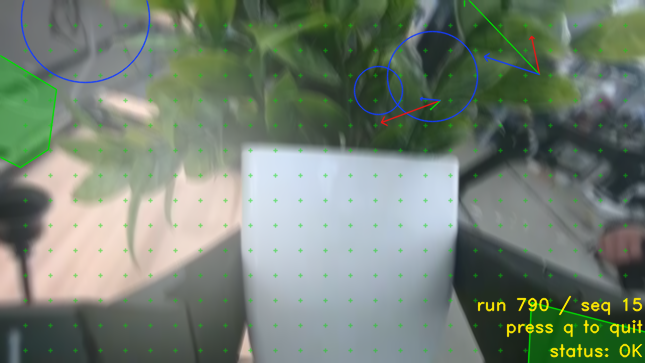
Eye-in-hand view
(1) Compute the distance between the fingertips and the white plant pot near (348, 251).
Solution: 29 millimeters
